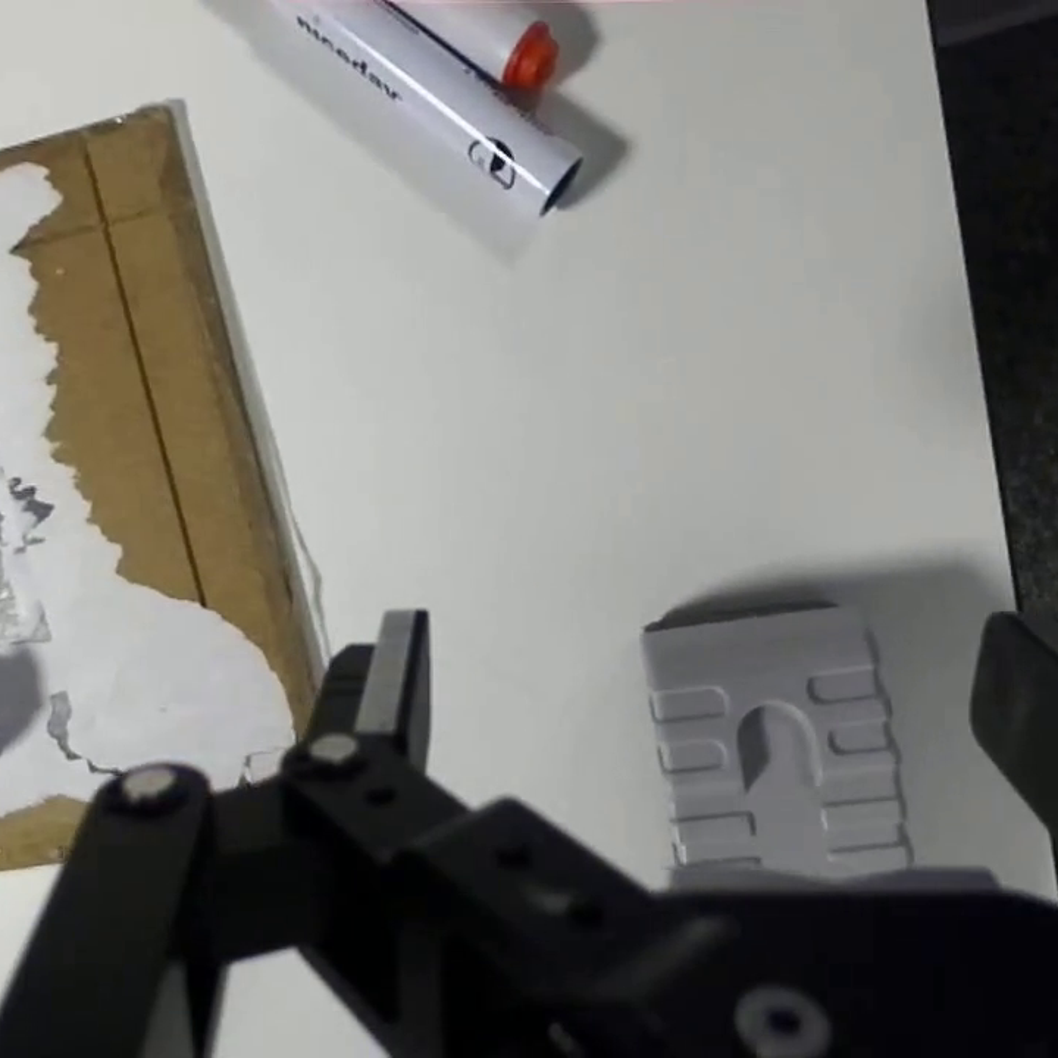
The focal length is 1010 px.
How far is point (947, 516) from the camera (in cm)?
26.4
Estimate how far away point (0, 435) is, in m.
0.294
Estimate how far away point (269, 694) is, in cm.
29.7
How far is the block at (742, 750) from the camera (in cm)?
22.5
